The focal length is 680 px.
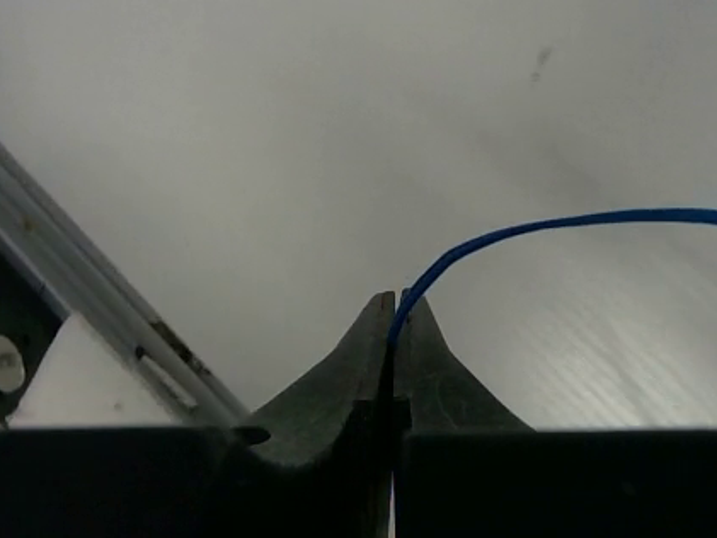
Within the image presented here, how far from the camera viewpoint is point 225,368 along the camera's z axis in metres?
0.298

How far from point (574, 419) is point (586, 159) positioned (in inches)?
3.42

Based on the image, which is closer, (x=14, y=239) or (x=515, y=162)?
(x=515, y=162)

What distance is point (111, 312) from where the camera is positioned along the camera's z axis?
328 millimetres

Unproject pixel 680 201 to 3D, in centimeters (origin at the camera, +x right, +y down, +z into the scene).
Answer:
(9.5, -2.0, 19.0)

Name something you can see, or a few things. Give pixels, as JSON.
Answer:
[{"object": "blue cable", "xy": [642, 215]}]

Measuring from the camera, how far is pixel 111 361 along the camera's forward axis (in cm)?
33.1

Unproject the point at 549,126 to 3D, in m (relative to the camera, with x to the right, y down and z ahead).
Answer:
(0.060, -0.045, 0.205)

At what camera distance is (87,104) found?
307 millimetres

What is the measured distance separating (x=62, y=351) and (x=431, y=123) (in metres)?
0.224

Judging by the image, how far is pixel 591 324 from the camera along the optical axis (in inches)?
8.36

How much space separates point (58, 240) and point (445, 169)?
20.6 cm

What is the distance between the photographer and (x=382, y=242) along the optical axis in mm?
245

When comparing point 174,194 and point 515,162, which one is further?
point 174,194

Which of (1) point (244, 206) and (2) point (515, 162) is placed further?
(1) point (244, 206)

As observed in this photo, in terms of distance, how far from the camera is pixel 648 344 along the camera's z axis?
20.5 cm

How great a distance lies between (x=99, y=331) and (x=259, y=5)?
0.560 ft

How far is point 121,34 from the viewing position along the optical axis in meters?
0.288
